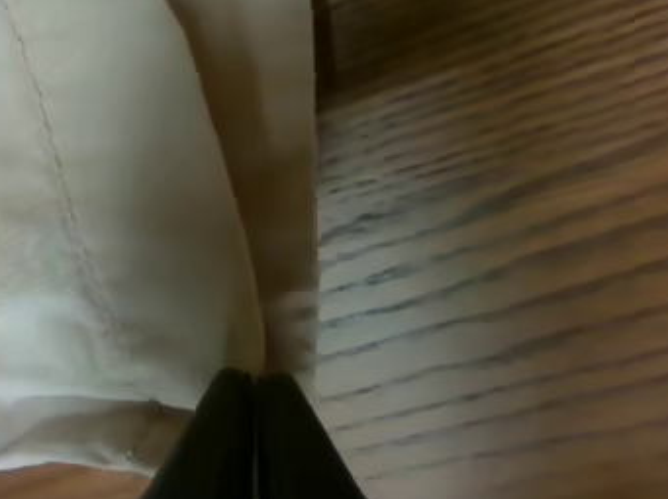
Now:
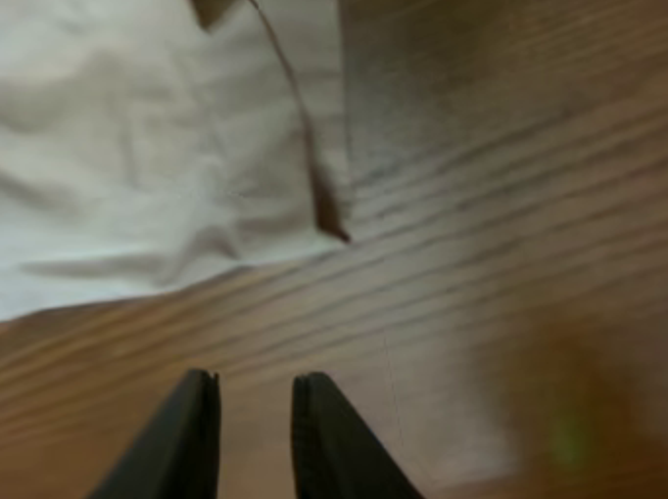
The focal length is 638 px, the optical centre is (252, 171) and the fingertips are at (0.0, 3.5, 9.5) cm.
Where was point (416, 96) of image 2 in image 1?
[433, 103]
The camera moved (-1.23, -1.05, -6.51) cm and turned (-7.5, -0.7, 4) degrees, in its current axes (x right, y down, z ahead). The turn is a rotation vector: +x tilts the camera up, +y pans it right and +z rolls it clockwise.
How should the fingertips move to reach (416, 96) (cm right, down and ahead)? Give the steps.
In image 1: (433, 103)
Lens distortion: small
With the camera's turn undone = (433, 103) rotated by (7.5, 0.7, -4) degrees = (438, 3)
Shift in y = 3 - 96 = -93 px
Pixels from centre = 3 - 171 = -168 px
Depth = (focal length * move down - pixels from centre * move ahead) / shift = (638 * (-1.05) - (-168) * (-6.51)) / (-93) = (-669.9 - 1093.68) / (-93) = -1763.58 / (-93) = 19.0 cm
Right of the camera = (x - centre x) * depth / focal length = (416 - 252) * 19.0 / 638 = 4.9 cm
Down from the camera = (y - centre y) * depth / focal length = (96 - 171) * 19.0 / 638 = -2.2 cm
From the fingertips = (right, down, depth) - fingertips = (4.9, -2.2, 19.0) - (0.0, 3.5, 9.5) = (4.9, -5.7, 9.5) cm
Between the fingers? no
